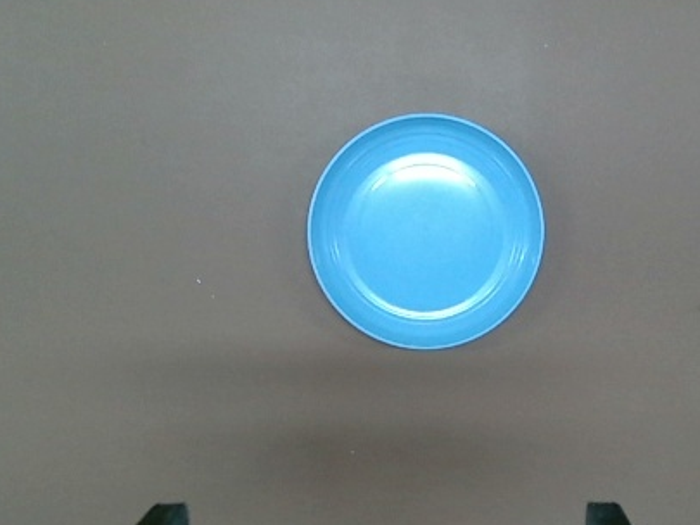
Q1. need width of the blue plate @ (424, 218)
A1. 197 mm

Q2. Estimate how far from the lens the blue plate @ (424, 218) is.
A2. 576 mm

